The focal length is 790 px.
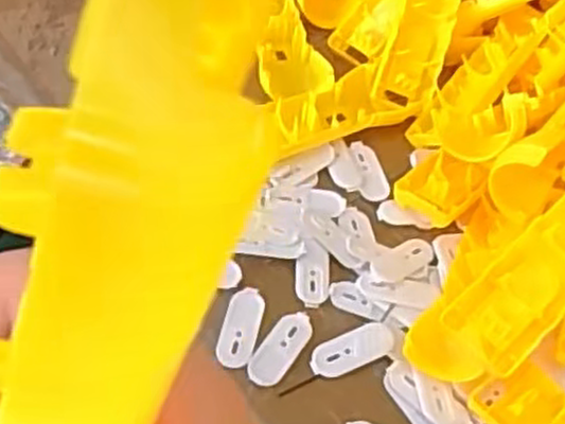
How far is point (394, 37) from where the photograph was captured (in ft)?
1.847

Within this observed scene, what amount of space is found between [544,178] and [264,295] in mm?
178

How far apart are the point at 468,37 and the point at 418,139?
0.339 feet

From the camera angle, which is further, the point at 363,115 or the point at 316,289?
the point at 363,115

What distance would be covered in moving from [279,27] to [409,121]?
127 mm

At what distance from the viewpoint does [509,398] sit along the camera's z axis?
16.42 inches

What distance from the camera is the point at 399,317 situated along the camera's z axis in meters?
0.459

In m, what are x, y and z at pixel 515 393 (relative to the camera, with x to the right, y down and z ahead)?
(0.121, 0.094, 0.417)

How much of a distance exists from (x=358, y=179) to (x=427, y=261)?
0.076 m

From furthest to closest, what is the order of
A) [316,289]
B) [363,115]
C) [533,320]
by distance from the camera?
[363,115] → [316,289] → [533,320]

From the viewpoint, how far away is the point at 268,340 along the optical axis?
44.4 cm

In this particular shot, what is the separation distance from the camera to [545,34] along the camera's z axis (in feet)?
1.863

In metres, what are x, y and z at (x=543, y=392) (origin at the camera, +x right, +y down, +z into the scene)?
(0.134, 0.093, 0.415)

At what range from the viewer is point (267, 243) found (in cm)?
47.9

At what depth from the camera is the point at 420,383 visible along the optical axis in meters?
0.431

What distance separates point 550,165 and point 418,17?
15.6 cm

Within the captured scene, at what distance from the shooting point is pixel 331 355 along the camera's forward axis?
1.448 ft

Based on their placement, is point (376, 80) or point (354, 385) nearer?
point (354, 385)

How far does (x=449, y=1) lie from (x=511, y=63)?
0.063 meters

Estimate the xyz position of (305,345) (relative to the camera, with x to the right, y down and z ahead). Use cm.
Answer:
(1.3, 7.5, 44.7)

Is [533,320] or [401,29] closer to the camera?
[533,320]

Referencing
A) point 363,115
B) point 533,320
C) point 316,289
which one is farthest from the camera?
point 363,115

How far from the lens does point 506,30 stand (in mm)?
585
